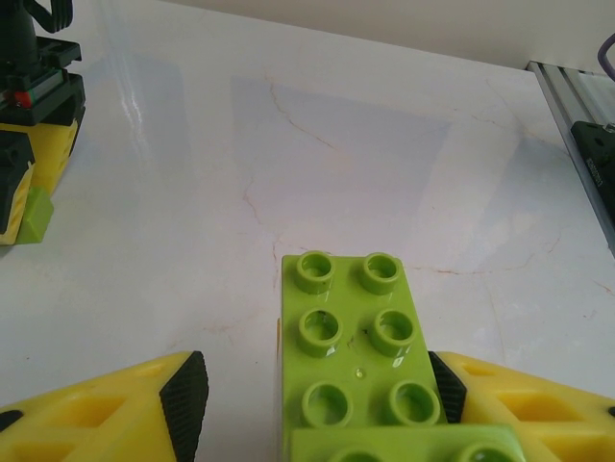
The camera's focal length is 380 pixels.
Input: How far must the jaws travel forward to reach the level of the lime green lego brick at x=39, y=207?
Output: About 5.5 inches.
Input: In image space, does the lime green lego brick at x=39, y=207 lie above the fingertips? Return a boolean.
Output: True.
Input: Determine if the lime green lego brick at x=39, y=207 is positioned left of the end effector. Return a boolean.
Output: True
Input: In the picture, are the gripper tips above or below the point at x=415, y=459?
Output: Above.
